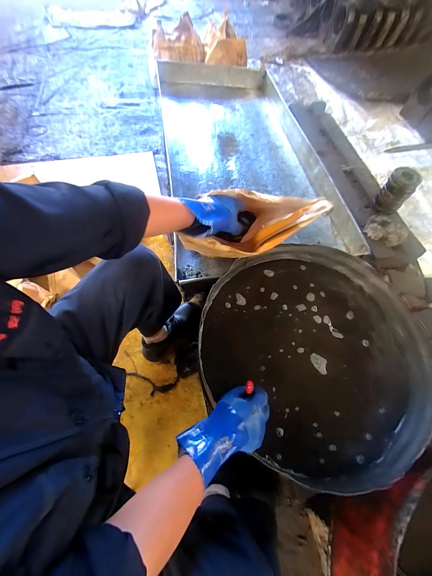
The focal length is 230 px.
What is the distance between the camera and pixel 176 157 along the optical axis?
114.5 centimetres

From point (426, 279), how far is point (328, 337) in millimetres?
768

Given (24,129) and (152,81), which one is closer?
(24,129)

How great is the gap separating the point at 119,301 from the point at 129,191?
9.20 inches

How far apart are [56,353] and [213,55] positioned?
190.1 centimetres

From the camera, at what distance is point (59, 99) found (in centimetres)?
152.9

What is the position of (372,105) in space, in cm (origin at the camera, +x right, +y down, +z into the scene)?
(107.8, -125.7, 156.5)

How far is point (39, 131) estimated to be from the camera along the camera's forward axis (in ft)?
4.663

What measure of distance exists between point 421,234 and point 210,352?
129.8 centimetres

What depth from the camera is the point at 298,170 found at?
1.135 meters

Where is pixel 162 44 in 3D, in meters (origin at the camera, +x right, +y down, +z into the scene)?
(-0.351, -1.583, 1.474)

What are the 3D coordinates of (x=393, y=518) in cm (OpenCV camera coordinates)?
(32.5, 42.3, 41.6)

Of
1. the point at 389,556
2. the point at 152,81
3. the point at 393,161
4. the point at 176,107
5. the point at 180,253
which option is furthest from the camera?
the point at 152,81

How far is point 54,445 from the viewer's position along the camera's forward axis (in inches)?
8.55

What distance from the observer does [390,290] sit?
0.637 m

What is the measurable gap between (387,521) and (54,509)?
0.568 meters

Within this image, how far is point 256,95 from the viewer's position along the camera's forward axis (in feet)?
4.608

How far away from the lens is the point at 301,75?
66.77 inches

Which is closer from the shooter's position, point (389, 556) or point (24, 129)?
point (389, 556)

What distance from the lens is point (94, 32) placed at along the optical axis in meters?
1.867

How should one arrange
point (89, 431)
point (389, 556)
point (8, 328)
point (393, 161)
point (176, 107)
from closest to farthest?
point (8, 328) < point (89, 431) < point (389, 556) < point (176, 107) < point (393, 161)

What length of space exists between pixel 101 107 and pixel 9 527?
206.6 cm

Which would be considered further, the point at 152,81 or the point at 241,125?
the point at 152,81
